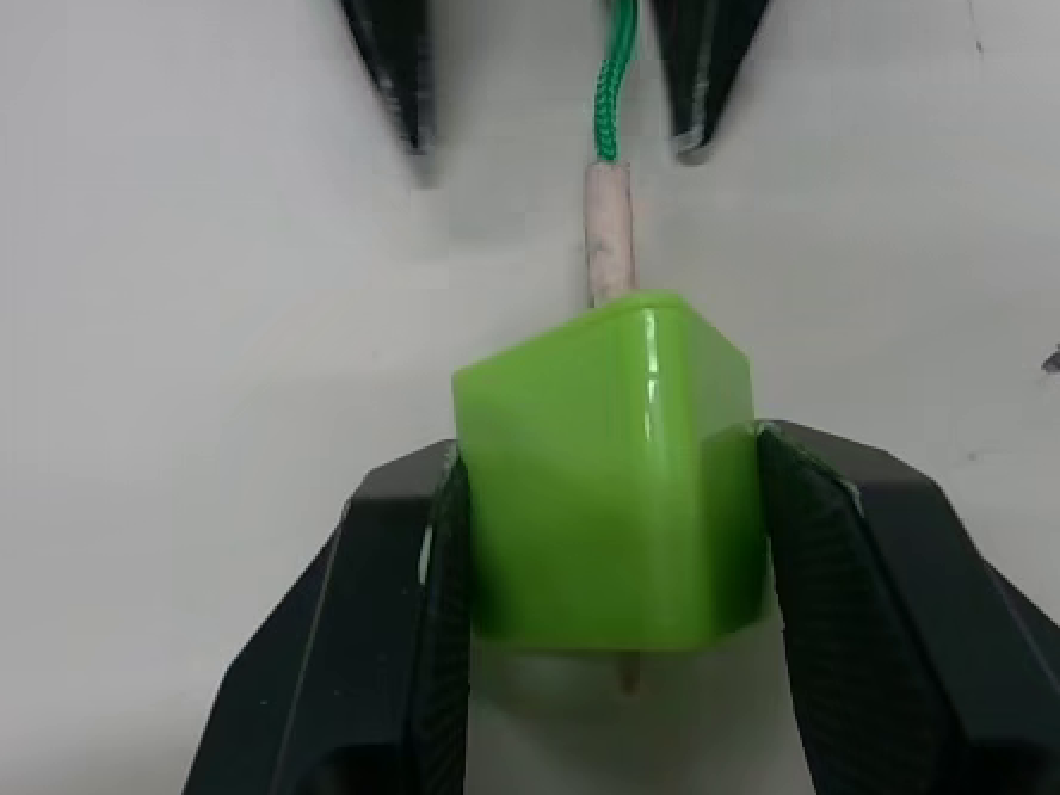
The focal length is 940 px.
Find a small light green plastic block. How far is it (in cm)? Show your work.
Pixel: (607, 428)
Endpoints: (595, 310), (625, 650)
Size in pixels = √((625 - 595)² + (650 - 310)²) = 341 px
Actual size ≈ 3.0 cm
Distance from the camera = focal length · actual size / size in pixels = 940 · 3.0 / 341 = 8.3 cm
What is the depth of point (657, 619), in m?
0.076
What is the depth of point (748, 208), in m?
0.112
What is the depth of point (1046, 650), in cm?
6.3
